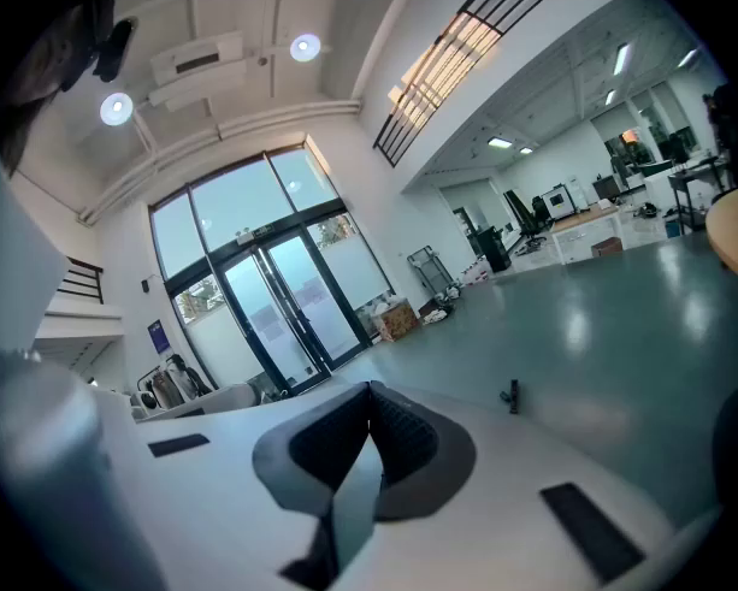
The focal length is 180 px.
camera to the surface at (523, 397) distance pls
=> Around 80 centimetres.
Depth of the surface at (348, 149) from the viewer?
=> I'd say 319 centimetres.
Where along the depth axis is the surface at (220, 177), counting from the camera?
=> The camera is 251 centimetres from the surface at (220, 177).
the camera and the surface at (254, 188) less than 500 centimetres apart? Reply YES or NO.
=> YES
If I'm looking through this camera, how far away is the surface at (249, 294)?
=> About 258 centimetres from the camera.
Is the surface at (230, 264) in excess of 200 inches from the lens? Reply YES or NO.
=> NO
